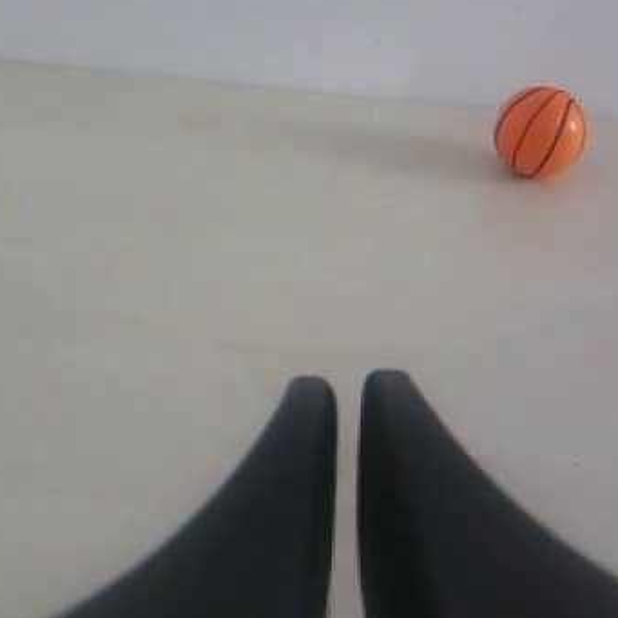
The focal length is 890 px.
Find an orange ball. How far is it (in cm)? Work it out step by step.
Position in the image: (539, 136)
Endpoints: (495, 131), (586, 131)
Size in pixels = 586 - 495 = 91 px
True size: about 5.8 cm
Distance from the camera = focal length * true size / size in pixels = 890 * 5.8 / 91 = 56.7 cm
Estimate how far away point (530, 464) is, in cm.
38.2
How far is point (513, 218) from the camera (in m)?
0.556
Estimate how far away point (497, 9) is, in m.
0.660
